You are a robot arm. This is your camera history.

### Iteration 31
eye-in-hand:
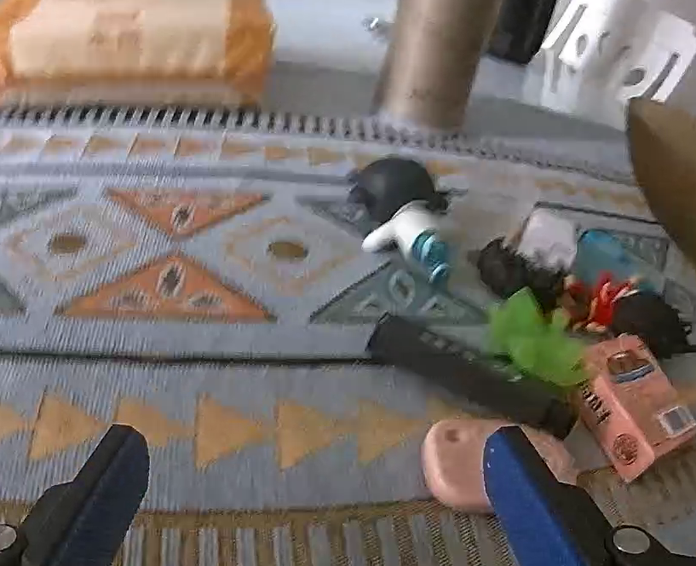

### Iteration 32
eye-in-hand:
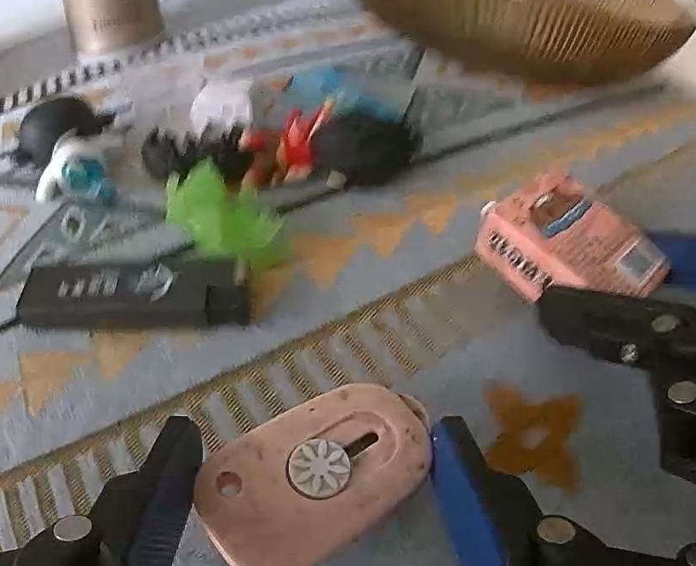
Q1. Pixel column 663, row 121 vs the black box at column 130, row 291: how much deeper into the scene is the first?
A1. 5 inches

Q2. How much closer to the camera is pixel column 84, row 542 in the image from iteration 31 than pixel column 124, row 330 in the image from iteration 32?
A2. 4 inches

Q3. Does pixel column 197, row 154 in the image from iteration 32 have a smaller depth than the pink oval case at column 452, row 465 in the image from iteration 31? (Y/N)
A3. N

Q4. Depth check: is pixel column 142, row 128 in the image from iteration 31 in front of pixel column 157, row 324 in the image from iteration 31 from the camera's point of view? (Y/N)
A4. N

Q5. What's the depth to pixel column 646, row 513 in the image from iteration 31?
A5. 6 inches

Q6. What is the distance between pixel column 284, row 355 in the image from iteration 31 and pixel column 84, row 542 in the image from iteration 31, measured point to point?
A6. 5 inches

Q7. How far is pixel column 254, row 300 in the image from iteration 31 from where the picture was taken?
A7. 8 inches

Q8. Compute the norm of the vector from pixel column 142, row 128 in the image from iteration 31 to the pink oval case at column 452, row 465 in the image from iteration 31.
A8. 10 inches

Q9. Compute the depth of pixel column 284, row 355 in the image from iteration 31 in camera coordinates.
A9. 7 inches

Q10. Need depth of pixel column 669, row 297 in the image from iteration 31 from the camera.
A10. 11 inches

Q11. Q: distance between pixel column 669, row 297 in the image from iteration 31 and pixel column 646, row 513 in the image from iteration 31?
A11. 7 inches

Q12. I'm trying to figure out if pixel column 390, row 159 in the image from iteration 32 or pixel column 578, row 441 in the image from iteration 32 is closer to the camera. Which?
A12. pixel column 578, row 441 in the image from iteration 32

